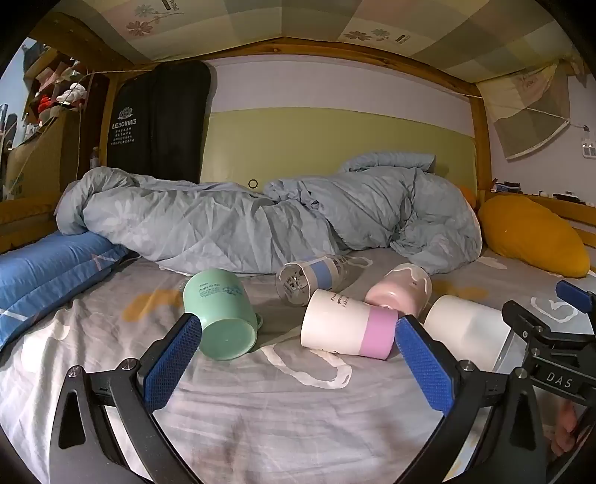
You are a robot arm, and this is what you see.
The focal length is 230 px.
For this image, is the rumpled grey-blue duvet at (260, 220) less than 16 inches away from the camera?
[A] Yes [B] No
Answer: B
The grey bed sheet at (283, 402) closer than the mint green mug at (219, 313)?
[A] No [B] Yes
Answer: B
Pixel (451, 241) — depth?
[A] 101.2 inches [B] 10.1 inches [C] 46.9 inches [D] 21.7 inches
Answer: D
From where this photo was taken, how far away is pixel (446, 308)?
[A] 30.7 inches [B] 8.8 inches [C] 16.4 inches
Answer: B
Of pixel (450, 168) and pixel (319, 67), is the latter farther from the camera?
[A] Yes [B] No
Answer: B
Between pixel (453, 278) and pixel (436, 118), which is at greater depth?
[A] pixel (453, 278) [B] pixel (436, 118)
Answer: B
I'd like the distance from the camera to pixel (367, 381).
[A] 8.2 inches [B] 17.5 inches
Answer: A
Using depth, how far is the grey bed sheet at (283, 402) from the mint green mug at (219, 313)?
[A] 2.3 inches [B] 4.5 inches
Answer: B
